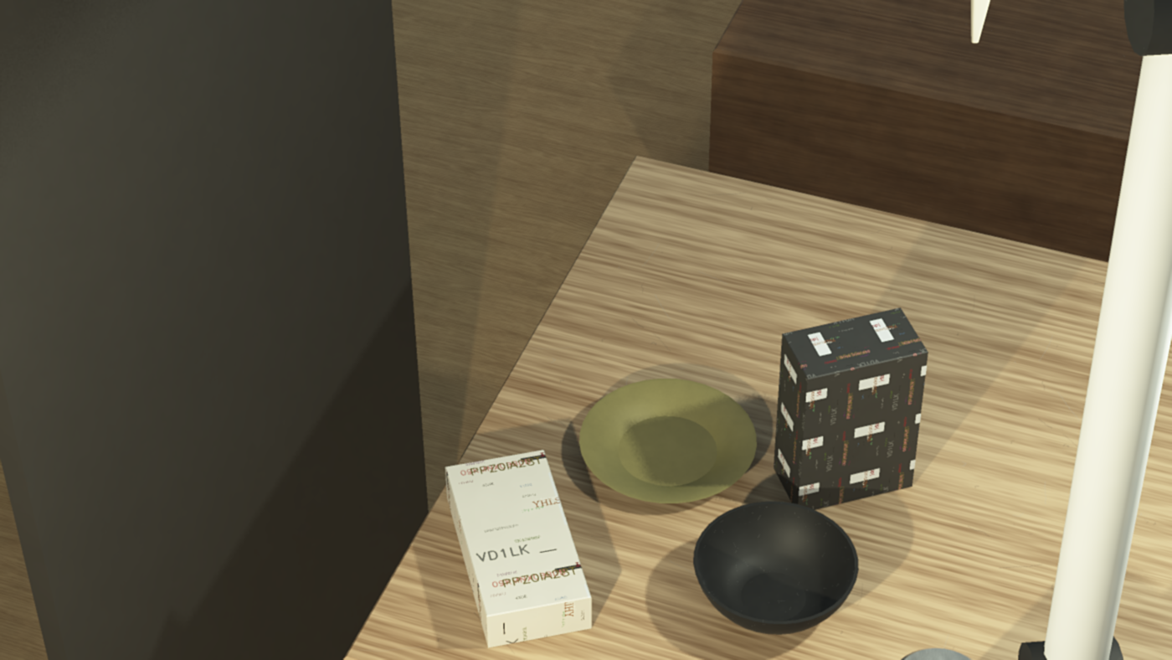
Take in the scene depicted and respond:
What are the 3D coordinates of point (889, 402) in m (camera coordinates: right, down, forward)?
(0.250, 0.060, 2.014)

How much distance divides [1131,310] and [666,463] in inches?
25.10

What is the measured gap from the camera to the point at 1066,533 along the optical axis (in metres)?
1.71

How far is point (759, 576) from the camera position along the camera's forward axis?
2015 mm

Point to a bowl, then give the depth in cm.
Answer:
(775, 566), 202.2 cm

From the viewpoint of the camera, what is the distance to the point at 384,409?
2.70m

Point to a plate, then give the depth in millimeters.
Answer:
(668, 440), 2133 millimeters

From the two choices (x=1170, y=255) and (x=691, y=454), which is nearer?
(x=1170, y=255)

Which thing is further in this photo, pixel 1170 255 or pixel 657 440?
pixel 657 440

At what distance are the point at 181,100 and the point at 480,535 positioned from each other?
0.44 metres

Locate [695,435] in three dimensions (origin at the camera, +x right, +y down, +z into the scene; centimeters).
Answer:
(9.6, 9.3, 213.7)

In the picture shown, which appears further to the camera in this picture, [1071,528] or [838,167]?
[838,167]

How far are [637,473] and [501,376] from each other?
1280 mm

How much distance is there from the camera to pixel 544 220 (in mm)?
3620

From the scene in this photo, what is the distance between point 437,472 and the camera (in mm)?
3235

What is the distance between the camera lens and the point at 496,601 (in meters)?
1.95

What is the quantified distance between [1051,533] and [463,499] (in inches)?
19.50

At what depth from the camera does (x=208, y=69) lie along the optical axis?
6.827 ft

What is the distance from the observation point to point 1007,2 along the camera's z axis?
11.144 feet
